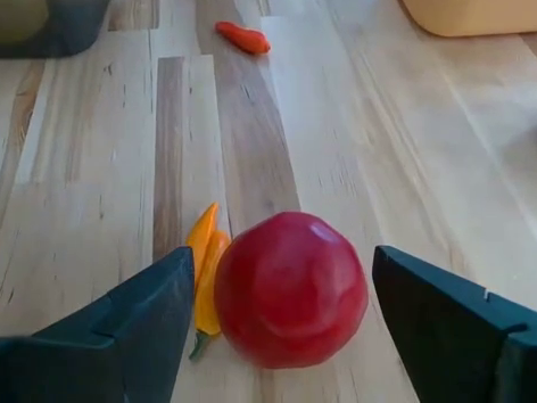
<question>Ignore everything else; how wide is the red fruit?
[A] 102 mm
[B] 63 mm
[C] 164 mm
[D] 265 mm</question>
<answer>[B]</answer>
